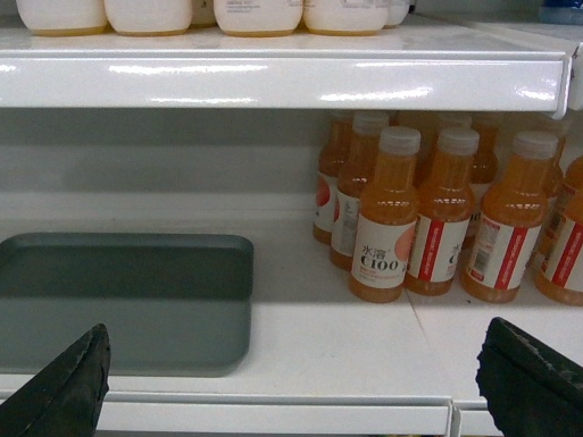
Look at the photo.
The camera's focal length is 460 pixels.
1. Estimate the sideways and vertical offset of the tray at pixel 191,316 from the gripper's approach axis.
3.1 inches left; 10.3 inches down
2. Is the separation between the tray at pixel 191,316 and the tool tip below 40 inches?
yes
